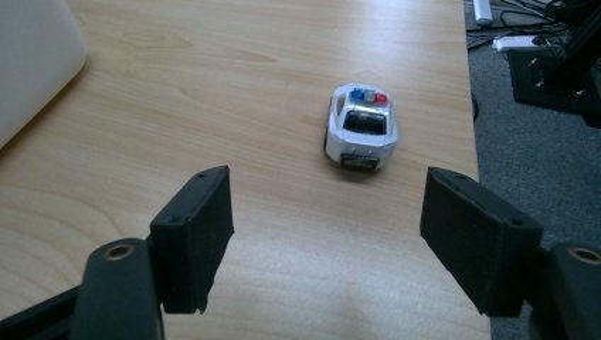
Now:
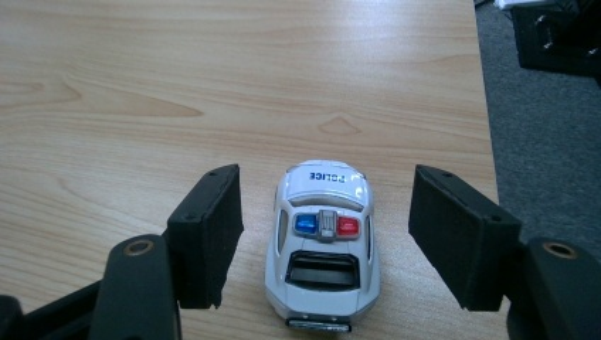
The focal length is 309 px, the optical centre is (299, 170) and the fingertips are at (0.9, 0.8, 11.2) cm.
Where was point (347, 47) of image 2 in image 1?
[373, 31]
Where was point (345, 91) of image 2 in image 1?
[371, 56]
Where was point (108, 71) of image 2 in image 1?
[209, 32]
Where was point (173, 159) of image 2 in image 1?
[258, 84]
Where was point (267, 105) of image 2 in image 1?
[319, 60]
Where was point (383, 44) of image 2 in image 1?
[397, 31]
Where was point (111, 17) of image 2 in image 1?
[208, 1]
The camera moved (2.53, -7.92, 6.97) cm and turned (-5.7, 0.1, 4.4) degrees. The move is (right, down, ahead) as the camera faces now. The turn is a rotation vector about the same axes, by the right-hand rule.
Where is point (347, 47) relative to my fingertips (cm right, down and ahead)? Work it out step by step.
Match in image 1: (373, 31)
Lens distortion: small
Without the rotation = (373, 31) rotated by (5.7, -0.1, -4.4) degrees = (364, -13)
Parallax in y = -13 - 47 = -60 px
Pixels from centre = -13 - 170 = -183 px
Depth = (focal length * move down - pixels from centre * move ahead) / parallax = (309 * (-7.92) - (-183) * 6.97) / (-60) = (-2447.28 - (-1275.51)) / (-60) = -1171.77 / (-60) = 19.5 cm
Right of the camera = (x - centre x) * depth / focal length = (347 - 299) * 19.5 / 309 = 3.0 cm
Down from the camera = (y - centre y) * depth / focal length = (47 - 170) * 19.5 / 309 = -7.8 cm
From the fingertips = (right, down, depth) - fingertips = (3.0, -7.8, 19.5) - (0.9, 0.8, 11.2) = (2.1, -8.6, 8.3) cm
Would closing now pinch that exact spot? no
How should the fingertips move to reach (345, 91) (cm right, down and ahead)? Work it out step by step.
Match in image 1: (371, 56)
Lens distortion: small
Without the rotation = (371, 56) rotated by (5.7, -0.1, -4.4) degrees = (363, 14)
Parallax in y = 14 - 91 = -77 px
Pixels from centre = 14 - 170 = -156 px
Depth = (focal length * move down - pixels from centre * move ahead) / parallax = (309 * (-7.92) - (-156) * 6.97) / (-77) = (-2447.28 - (-1087.32)) / (-77) = -1359.96 / (-77) = 17.7 cm
Right of the camera = (x - centre x) * depth / focal length = (345 - 299) * 17.7 / 309 = 2.6 cm
Down from the camera = (y - centre y) * depth / focal length = (91 - 170) * 17.7 / 309 = -4.5 cm
From the fingertips = (right, down, depth) - fingertips = (2.6, -4.5, 17.7) - (0.9, 0.8, 11.2) = (1.7, -5.3, 6.5) cm
Would closing now pinch that exact spot? no
